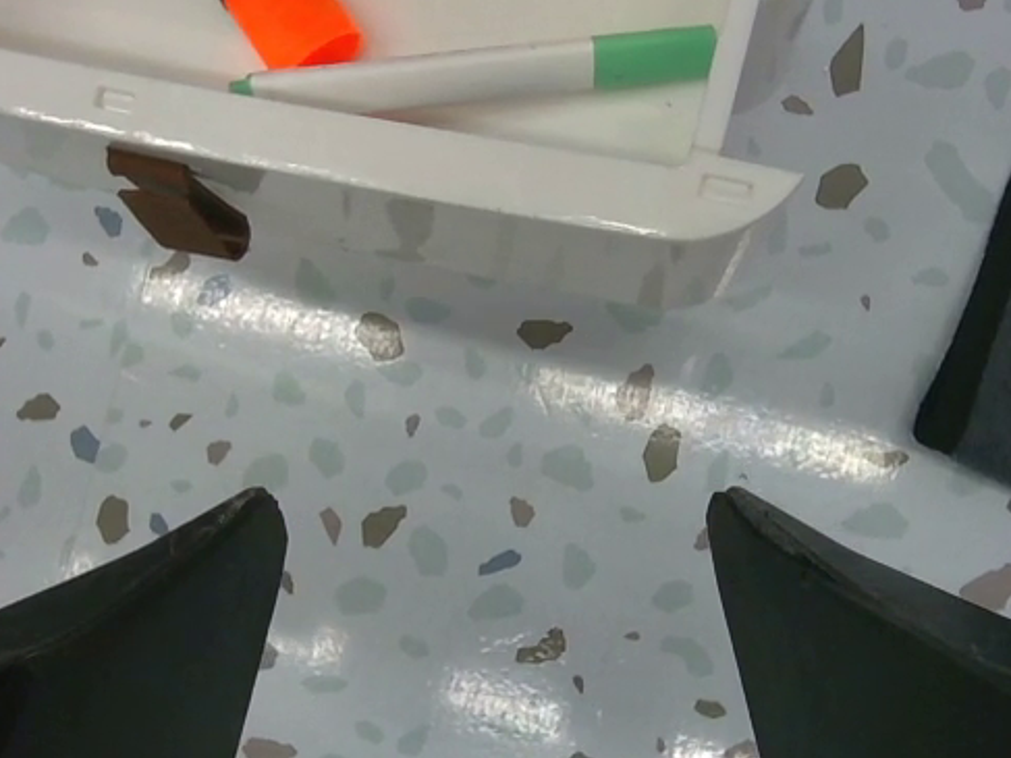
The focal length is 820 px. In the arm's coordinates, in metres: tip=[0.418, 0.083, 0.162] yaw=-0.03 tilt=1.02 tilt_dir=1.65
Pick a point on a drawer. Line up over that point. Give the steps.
Drawer: at (48, 34)
Spot straight below the gripper: (566, 512)
Offset right in the image ≈ -0.145 m
Offset up in the image ≈ 0.142 m
Image right, in the arm's axes = (cos(yaw), sin(yaw)) = (cos(-0.03), sin(-0.03)) = (1.000, -0.030)
Image up, in the arm's axes = (-sin(yaw), cos(yaw)) = (0.030, 1.000)
Move = offset right × image right + offset up × image up = -0.145 × (1.000, -0.030) + 0.142 × (0.030, 1.000) = (-0.141, 0.146) m
Target = tip + move = (0.418, 0.083) + (-0.141, 0.146) = (0.277, 0.229) m
Length of the move = √((-0.141)² + 0.146²) = 0.203 m
Lined up before moving (within 0.02 m)? 0.203 ≥ 0.02, so no
